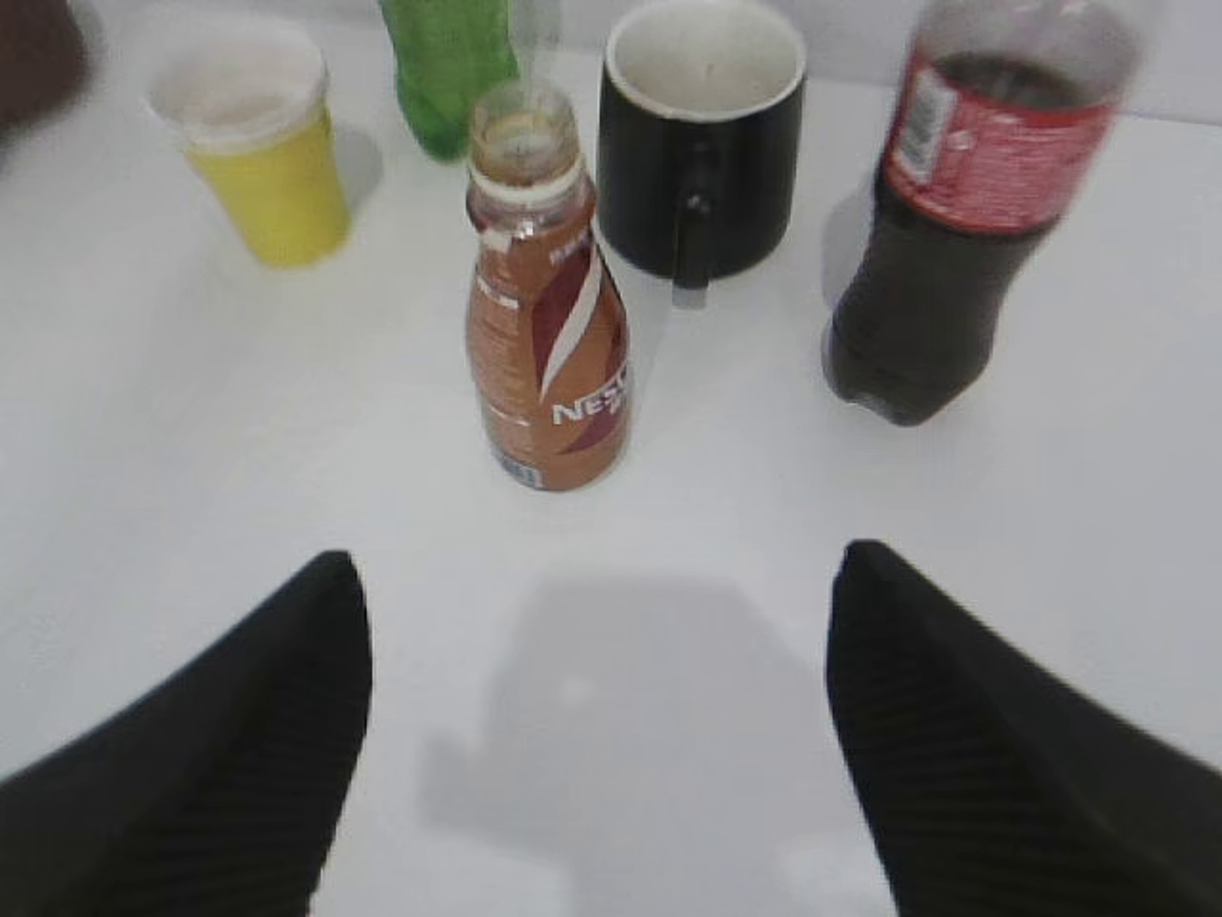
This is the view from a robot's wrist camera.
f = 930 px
In this photo, the way the bottle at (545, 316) must go, left or right, to reach the yellow paper cup is left.
Sliding the bottle over to the yellow paper cup would move it in the image in this vertical direction: up.
the depth move for the yellow paper cup to reach the bottle, relative to the camera, is closer
